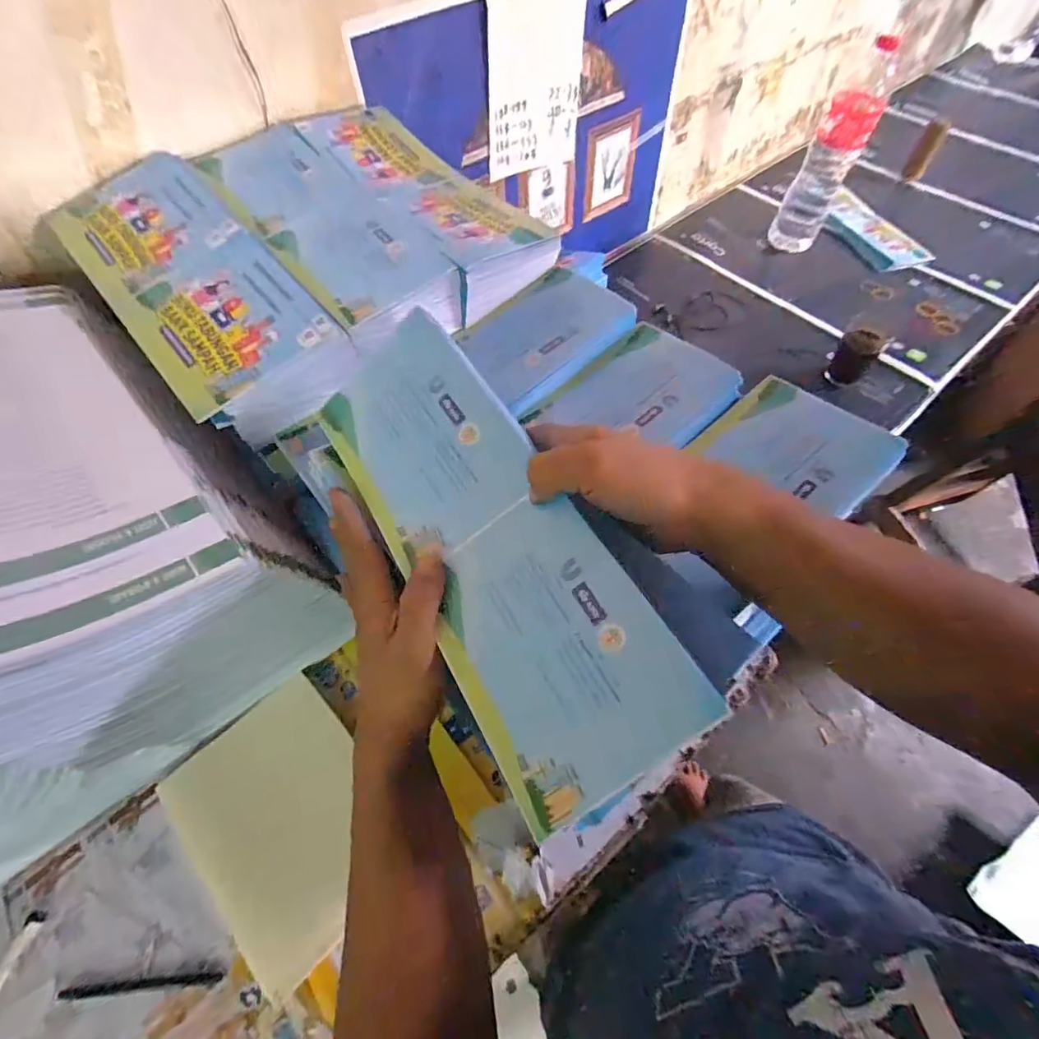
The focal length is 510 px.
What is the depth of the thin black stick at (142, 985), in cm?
43.5
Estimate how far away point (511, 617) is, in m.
0.293
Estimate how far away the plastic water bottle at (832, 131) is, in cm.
92.0
